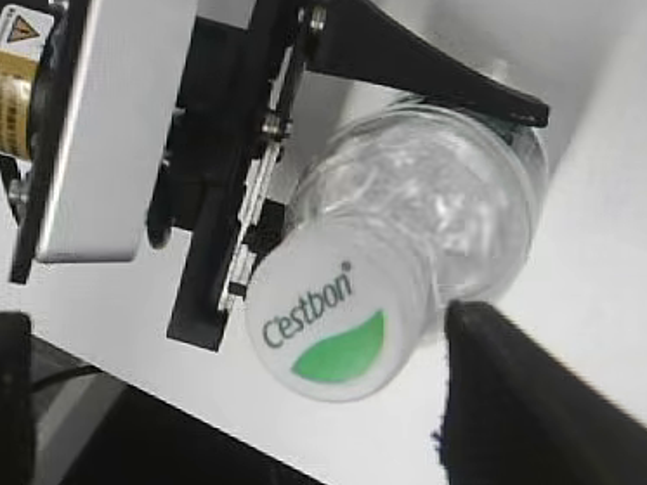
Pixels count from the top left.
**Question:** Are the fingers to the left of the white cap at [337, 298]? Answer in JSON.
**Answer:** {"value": true}

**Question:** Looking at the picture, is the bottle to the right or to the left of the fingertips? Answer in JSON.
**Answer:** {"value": "right"}

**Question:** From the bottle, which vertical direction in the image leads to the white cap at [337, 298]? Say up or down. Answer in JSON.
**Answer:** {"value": "down"}

